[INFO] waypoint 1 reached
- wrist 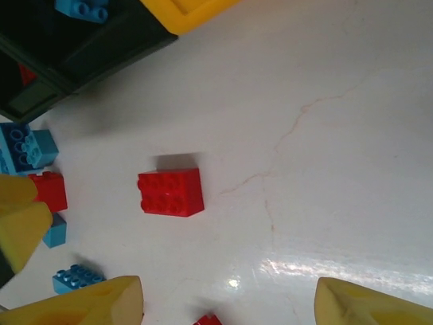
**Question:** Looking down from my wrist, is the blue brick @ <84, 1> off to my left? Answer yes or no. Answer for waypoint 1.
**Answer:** yes

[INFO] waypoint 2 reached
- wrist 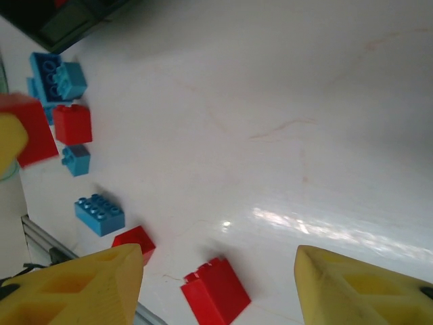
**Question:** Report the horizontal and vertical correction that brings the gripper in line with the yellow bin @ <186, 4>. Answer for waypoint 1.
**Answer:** left 0.022 m / up 0.081 m

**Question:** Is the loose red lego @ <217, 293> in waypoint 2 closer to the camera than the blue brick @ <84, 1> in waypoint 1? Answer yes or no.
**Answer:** yes

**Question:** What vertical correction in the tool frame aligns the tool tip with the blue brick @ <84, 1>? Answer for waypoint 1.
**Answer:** up 0.088 m

